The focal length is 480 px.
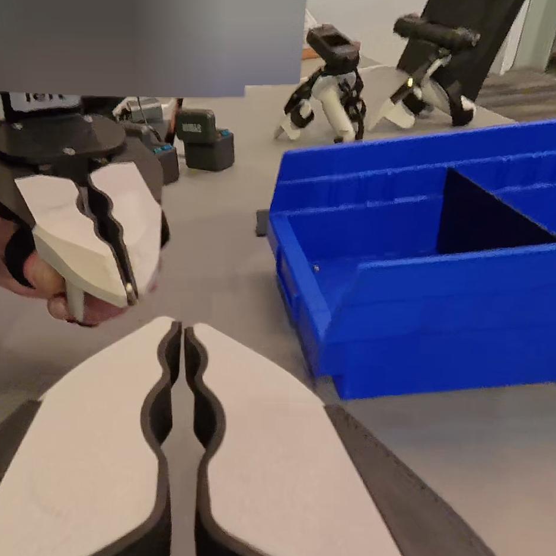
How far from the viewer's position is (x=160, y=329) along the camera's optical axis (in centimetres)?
11.7

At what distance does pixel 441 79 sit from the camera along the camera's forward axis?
3.010 feet

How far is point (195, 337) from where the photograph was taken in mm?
115

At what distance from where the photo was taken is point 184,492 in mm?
238

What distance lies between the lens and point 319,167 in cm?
44.0

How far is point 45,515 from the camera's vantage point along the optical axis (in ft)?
0.20

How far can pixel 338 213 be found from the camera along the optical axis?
45.5cm

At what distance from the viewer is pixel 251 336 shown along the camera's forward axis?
1.213ft

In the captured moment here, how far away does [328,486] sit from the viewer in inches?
3.02

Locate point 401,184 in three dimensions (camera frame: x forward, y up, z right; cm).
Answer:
(45.6, 7.2, 9.6)
